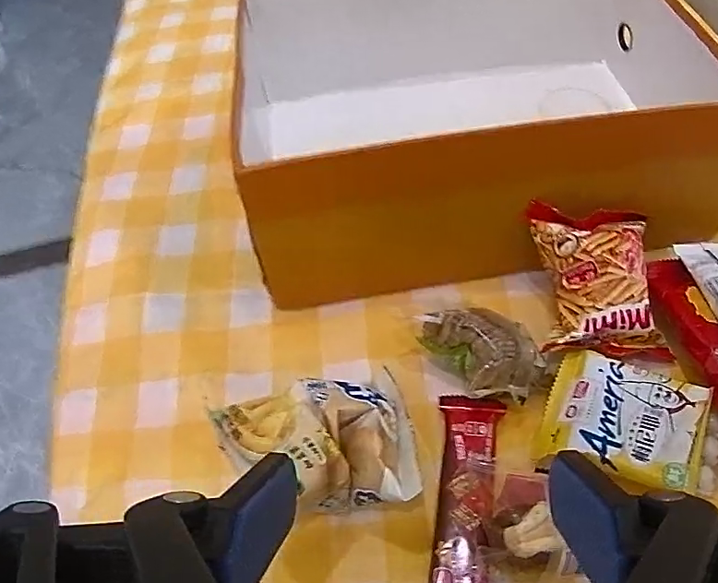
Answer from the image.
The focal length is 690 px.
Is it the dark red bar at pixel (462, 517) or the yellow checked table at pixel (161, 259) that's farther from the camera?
the yellow checked table

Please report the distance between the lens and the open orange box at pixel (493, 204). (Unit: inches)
14.5 in

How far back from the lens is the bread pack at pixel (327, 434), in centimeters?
29.5 cm

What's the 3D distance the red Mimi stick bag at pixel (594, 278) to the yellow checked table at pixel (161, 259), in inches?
11.0 in

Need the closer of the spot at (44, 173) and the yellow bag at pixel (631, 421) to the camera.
the yellow bag at pixel (631, 421)

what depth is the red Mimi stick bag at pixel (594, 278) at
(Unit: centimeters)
35.3 cm

